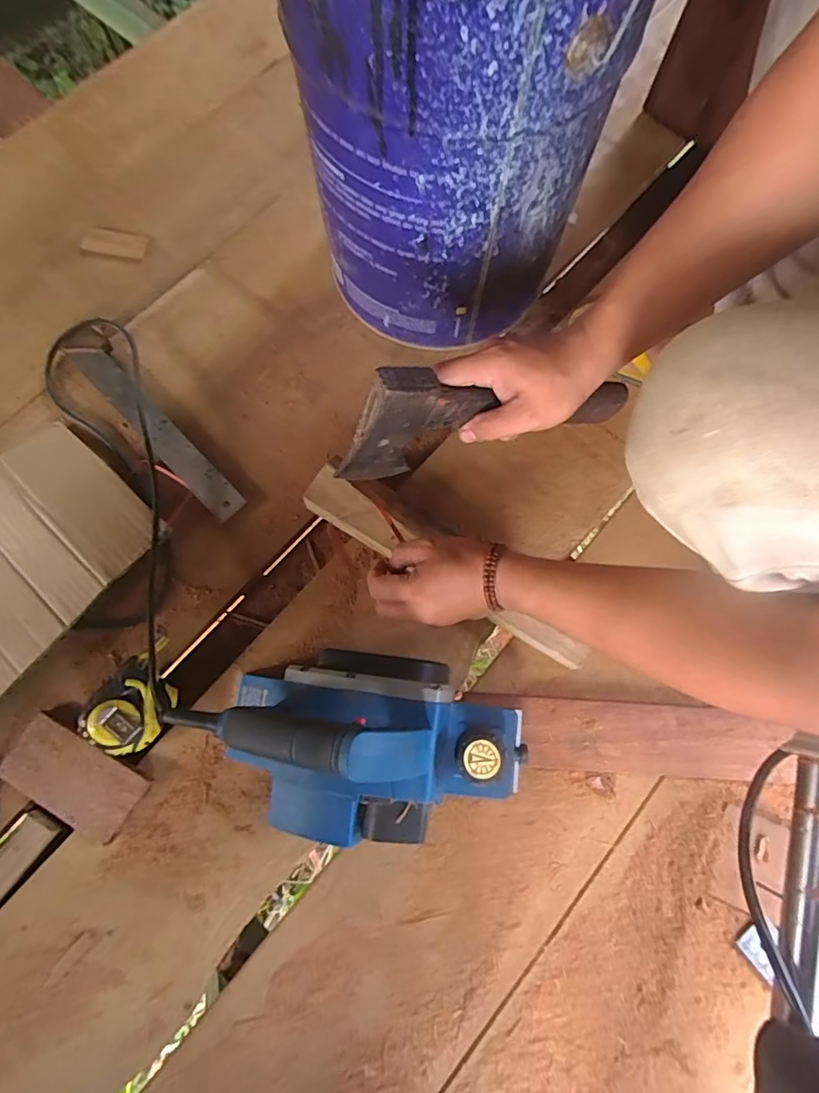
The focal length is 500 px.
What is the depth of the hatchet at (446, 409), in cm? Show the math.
Edge pixels: (337, 468), (627, 390)
Physical size ≈ 26.2 cm
Apparent size = √((627 − 337)² + (468 − 390)²) = 300 px
Depth = focal length × physical size ÷ apparent size = 500 × 26.2 ÷ 300 = 43.7 cm
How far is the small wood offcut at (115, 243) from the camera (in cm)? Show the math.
Edge pixels: (81, 239), (148, 250)
Physical size ≈ 8.6 cm
Apparent size = √((148 − 81)² + (250 − 239)²) = 68 px
Depth = focal length × physical size ÷ apparent size = 500 × 8.6 ÷ 68 = 63.2 cm
